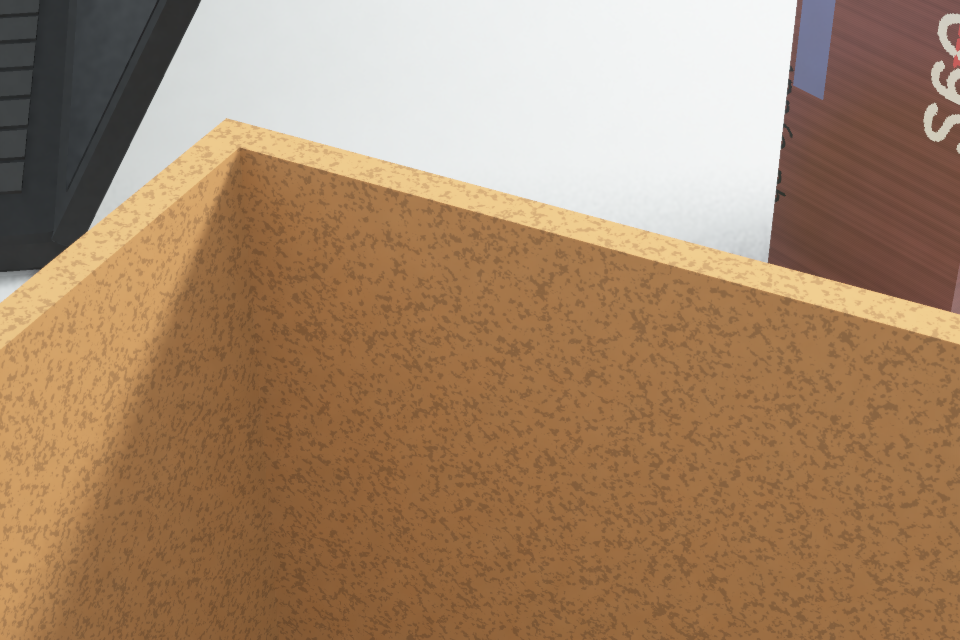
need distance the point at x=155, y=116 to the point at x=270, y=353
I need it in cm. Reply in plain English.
The segment joining the point at x=155, y=116 and the point at x=270, y=353 has a length of 34.3 centimeters.
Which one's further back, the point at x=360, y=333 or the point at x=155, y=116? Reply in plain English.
Of the point at x=360, y=333 and the point at x=155, y=116, the more distant from the viewpoint is the point at x=155, y=116.
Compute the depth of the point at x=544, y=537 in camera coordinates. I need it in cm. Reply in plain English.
Looking through the camera, the point at x=544, y=537 is about 27.6 centimeters away.
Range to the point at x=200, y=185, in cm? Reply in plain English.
From the viewpoint of this photo, the point at x=200, y=185 is 25.6 centimeters away.
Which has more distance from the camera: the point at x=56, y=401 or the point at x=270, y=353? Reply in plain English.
For the point at x=270, y=353 versus the point at x=56, y=401, the deeper object is the point at x=270, y=353.
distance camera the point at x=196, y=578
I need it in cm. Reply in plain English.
The camera is separated from the point at x=196, y=578 by 28.5 centimeters.
